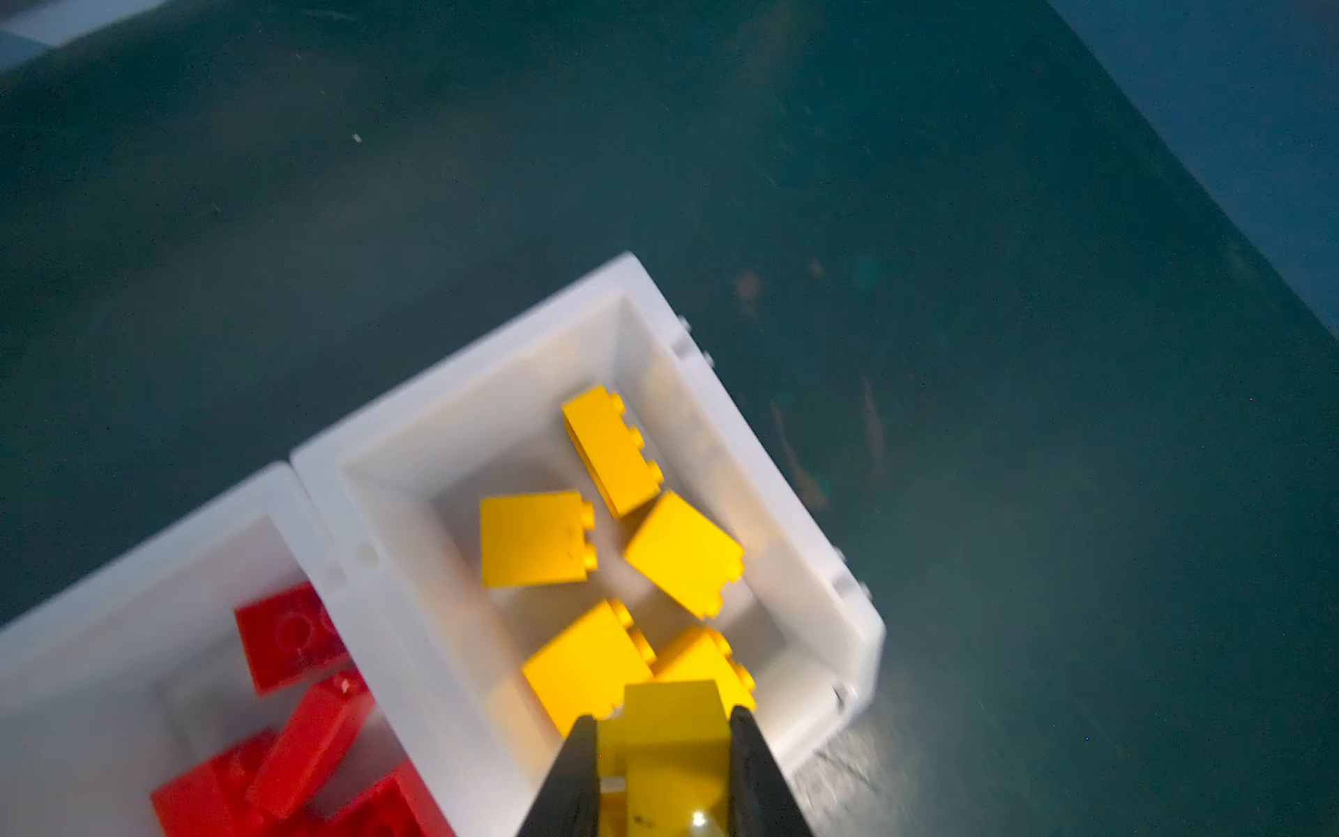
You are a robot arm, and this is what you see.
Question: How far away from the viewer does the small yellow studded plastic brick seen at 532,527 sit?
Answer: 17.9 centimeters

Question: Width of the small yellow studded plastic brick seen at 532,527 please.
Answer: 3.9 centimeters

